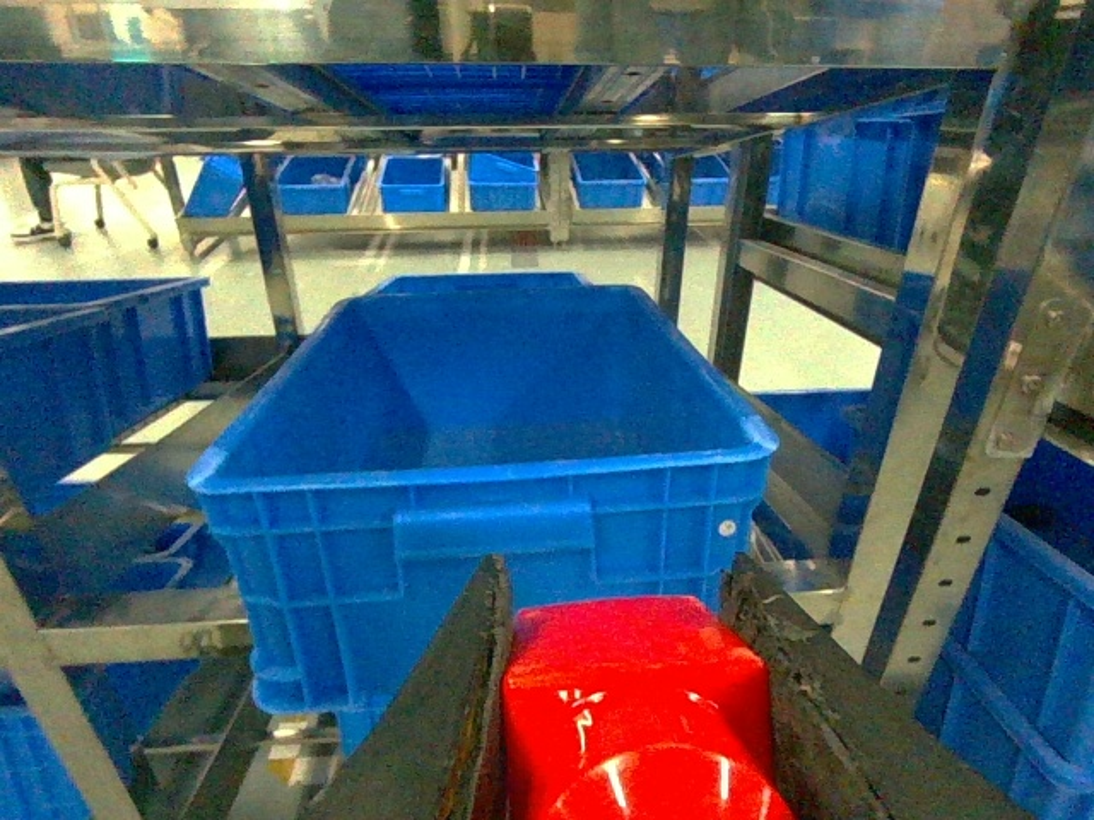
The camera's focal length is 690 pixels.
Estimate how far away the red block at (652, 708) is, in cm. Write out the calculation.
Real span ≈ 3.0 cm
Edge pixels: (503, 708), (770, 708)
Span in the image = 770 - 503 = 267 px
Depth = focal length · real span / span in the image = 690 · 3.0 / 267 = 7.8 cm
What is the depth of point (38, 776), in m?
0.706
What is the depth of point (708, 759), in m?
0.066
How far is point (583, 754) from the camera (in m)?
0.069
